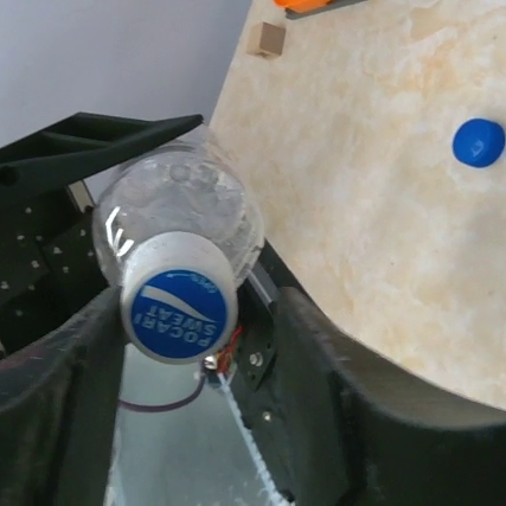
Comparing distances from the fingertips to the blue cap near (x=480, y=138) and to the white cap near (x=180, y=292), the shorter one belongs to the white cap.
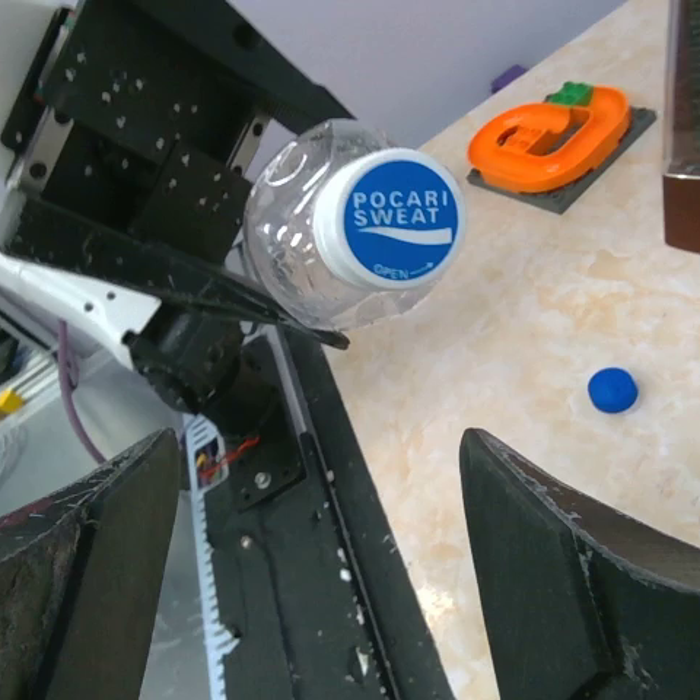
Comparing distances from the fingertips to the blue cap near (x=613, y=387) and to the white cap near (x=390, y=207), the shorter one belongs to the white cap.
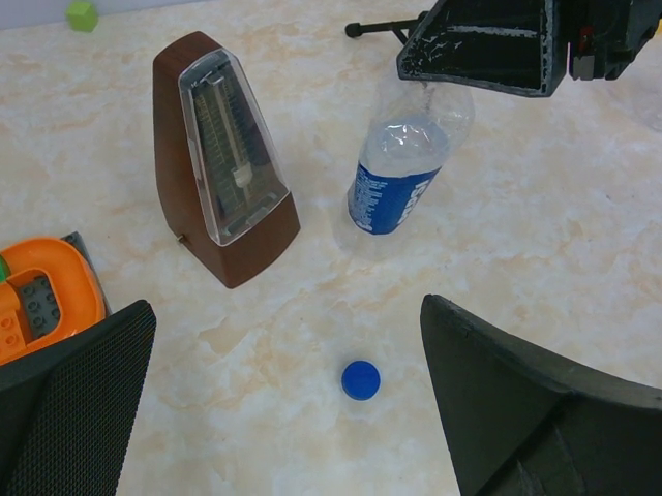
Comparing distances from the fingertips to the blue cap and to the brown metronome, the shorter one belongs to the brown metronome.
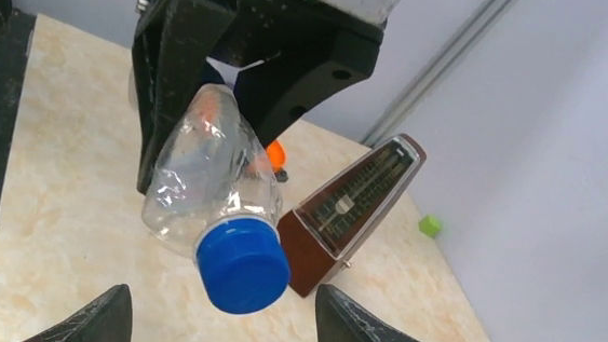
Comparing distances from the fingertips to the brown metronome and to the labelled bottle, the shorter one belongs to the labelled bottle.
